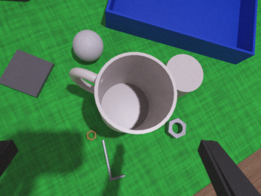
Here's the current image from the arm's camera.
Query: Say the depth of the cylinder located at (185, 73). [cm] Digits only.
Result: 20.7
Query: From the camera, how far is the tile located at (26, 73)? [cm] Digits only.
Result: 23.1
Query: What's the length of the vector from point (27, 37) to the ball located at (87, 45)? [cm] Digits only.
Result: 10.6
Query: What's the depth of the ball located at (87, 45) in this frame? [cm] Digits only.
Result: 21.6
